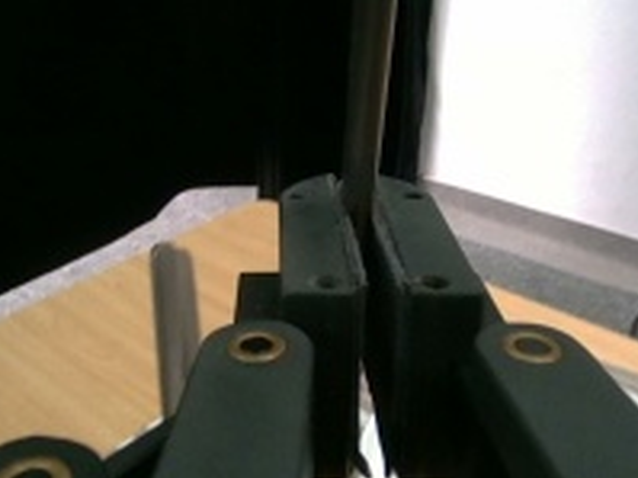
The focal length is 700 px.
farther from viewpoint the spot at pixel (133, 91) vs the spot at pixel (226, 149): spot at pixel (226, 149)
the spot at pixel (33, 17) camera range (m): 1.22
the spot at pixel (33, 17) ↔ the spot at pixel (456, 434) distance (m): 1.33
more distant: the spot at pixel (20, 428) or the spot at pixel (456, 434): spot at pixel (20, 428)
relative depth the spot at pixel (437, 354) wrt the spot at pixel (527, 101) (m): -1.79
